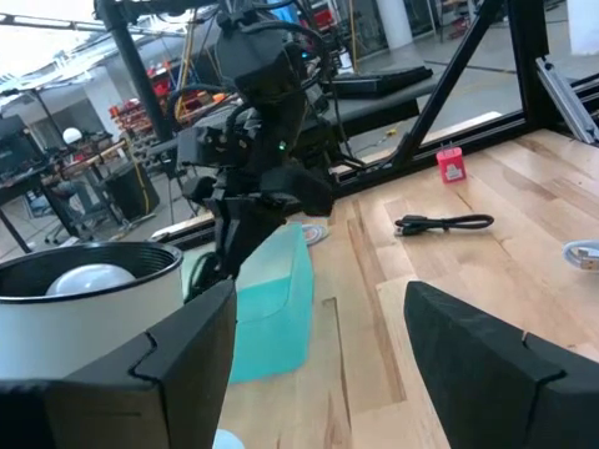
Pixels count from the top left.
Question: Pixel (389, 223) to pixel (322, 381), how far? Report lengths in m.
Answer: 0.286

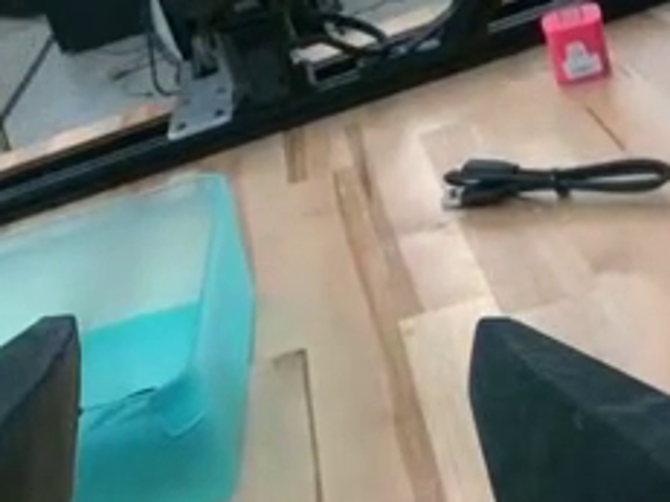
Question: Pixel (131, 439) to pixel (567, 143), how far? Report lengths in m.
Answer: 0.365

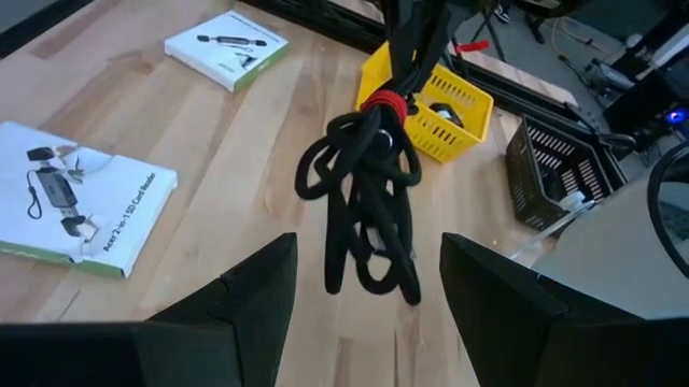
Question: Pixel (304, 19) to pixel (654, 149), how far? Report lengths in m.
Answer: 3.570

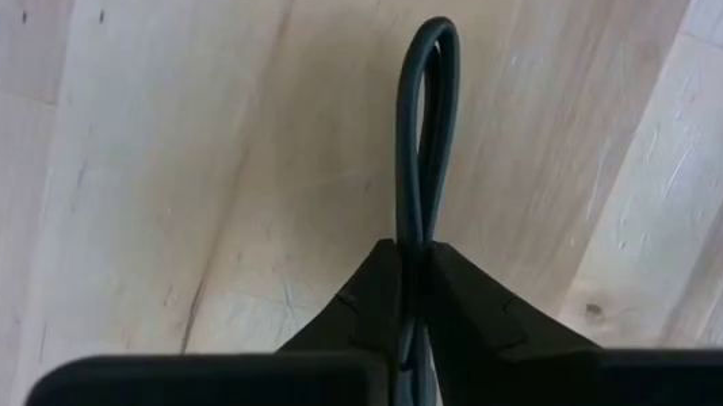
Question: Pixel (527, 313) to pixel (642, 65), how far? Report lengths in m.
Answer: 0.073

